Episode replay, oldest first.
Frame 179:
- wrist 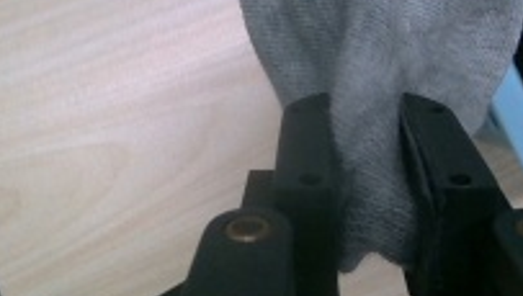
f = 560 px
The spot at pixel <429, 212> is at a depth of 8.1 centimeters.
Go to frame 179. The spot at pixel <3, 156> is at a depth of 24.5 centimeters.
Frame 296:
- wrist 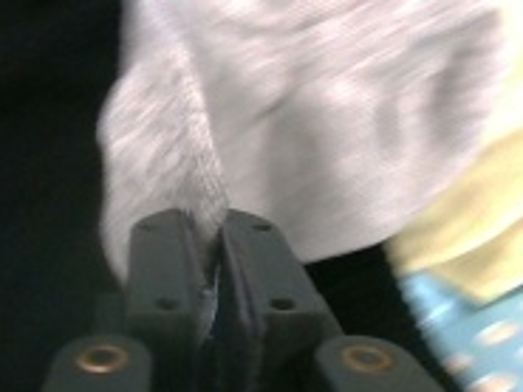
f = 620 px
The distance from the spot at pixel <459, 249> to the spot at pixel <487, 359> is 2.8 centimeters.
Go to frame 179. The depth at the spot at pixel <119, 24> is 24.0 centimeters.
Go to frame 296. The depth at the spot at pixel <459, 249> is 17.0 centimeters.
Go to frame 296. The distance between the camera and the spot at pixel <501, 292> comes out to 17.7 centimeters.
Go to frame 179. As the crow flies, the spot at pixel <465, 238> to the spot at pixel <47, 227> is 20.8 centimeters.
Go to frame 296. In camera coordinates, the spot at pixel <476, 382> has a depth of 15.3 centimeters.
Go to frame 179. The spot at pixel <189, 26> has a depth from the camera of 23.9 centimeters.
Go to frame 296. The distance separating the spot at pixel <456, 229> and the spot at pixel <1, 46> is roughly 12.3 centimeters.
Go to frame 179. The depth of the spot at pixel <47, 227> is 24.8 centimeters.
